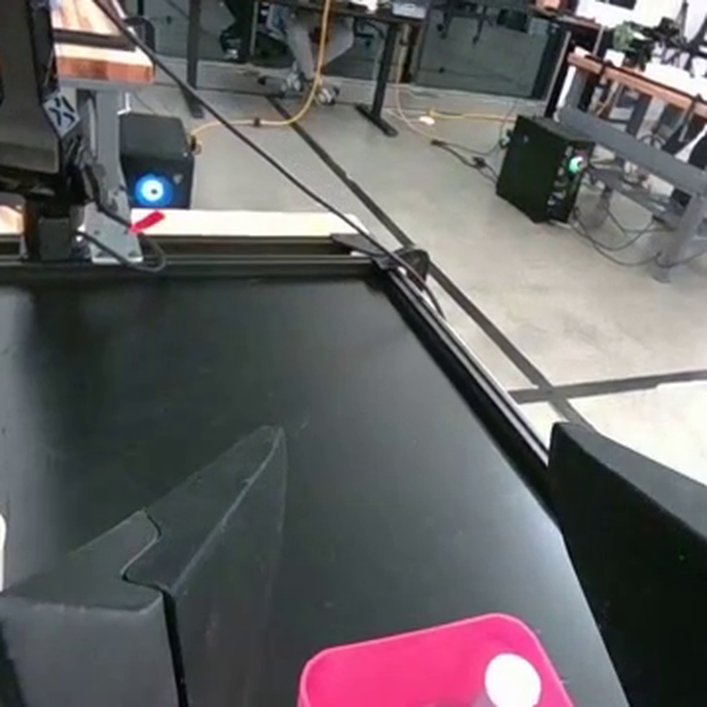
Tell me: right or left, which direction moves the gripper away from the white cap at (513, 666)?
left
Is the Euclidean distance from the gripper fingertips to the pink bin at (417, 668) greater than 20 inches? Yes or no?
no
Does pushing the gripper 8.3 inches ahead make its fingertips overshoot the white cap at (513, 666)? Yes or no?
yes
